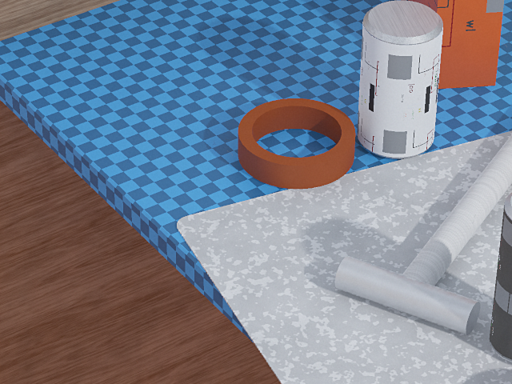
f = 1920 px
* **distance from camera to pixel (258, 10) (meters):** 1.8
* **the hammer at pixel (434, 258) depth from viewpoint (meters):** 1.5
* **camera-to-can at pixel (399, 78) distance (meters):** 1.6
* **depth at pixel (478, 49) (meters):** 1.7
* **pixel (17, 31) distance from viewpoint (meters):** 1.8
* **closest to lens, pixel (509, 160) or pixel (74, 222):** pixel (509, 160)
